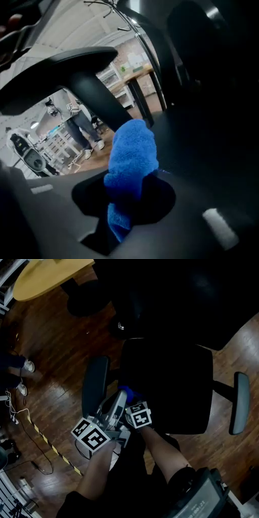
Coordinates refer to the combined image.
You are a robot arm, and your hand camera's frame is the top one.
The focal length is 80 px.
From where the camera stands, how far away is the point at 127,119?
16.5 centimetres

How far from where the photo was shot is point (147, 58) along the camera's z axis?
2.14 metres

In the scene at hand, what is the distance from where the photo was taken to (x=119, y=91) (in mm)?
2540

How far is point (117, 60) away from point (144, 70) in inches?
104.00

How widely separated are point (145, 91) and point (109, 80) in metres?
1.41

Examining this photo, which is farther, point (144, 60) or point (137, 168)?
point (144, 60)

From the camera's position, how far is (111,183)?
0.07 metres

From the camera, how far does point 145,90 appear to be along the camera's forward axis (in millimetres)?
2580

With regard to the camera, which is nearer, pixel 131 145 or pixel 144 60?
pixel 131 145

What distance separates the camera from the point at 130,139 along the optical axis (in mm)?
82

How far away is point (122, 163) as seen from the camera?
7.2 cm

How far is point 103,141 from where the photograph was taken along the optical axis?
1.43 m

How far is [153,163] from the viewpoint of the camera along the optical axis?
77 millimetres

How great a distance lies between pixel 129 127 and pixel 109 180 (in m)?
0.06

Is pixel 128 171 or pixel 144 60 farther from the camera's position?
pixel 144 60

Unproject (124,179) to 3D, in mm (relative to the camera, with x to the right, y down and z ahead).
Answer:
(-4, 49, 67)

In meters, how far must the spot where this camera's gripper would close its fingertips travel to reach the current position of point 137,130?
0.06

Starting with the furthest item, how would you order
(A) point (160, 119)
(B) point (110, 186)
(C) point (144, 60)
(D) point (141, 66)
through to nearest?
1. (C) point (144, 60)
2. (D) point (141, 66)
3. (A) point (160, 119)
4. (B) point (110, 186)

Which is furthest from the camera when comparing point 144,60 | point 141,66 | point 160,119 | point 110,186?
point 144,60

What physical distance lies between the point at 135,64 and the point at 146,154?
1.07 meters

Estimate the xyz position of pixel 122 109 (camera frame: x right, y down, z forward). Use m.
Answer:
(-0.015, -0.042, 0.155)

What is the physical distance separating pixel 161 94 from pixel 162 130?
1052 mm

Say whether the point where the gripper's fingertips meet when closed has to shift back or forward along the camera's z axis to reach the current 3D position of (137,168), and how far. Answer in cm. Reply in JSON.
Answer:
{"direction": "back", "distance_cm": 3.7}

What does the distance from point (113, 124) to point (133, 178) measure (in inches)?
4.32

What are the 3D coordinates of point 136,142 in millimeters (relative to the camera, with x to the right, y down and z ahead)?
(8, 14, 81)

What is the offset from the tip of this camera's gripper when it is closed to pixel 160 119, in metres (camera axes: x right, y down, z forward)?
(0.104, -0.081, 0.113)
